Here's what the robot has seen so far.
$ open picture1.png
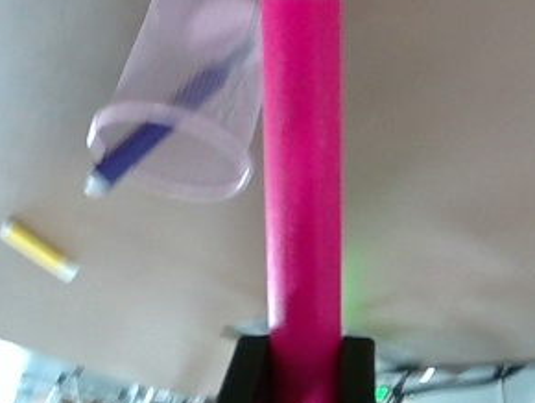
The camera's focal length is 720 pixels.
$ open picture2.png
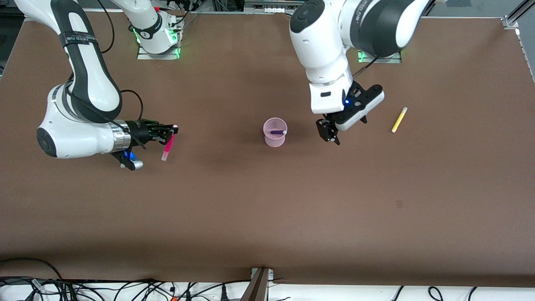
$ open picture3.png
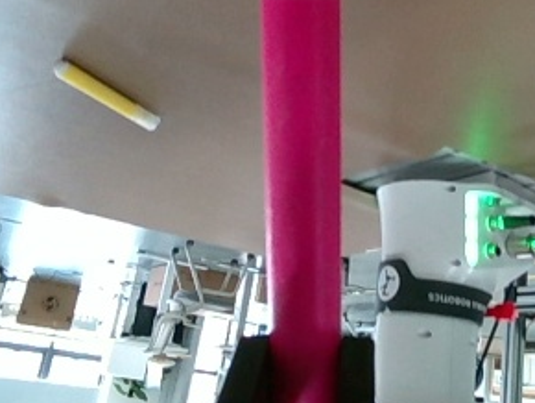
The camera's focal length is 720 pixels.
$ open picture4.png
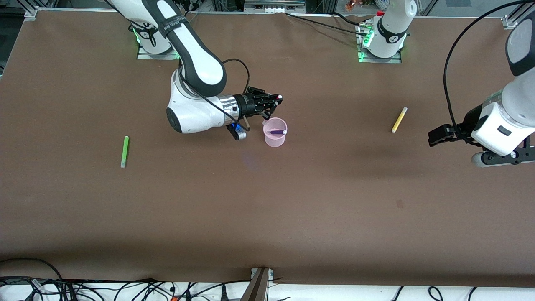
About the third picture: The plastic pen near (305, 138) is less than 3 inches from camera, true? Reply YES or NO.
NO
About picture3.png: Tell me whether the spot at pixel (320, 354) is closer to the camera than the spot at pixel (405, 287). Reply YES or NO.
YES
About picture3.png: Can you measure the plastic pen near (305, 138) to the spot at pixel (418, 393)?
25.1 inches
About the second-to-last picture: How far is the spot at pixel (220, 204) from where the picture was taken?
41.2 inches
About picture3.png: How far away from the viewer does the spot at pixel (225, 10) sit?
19.3 inches
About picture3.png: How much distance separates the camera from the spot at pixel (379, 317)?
30.2 inches
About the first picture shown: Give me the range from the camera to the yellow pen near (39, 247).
34.5 inches
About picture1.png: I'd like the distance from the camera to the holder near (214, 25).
15.6 inches
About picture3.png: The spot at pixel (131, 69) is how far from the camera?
24.5 inches
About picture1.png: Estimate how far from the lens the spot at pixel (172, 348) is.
47.7 inches
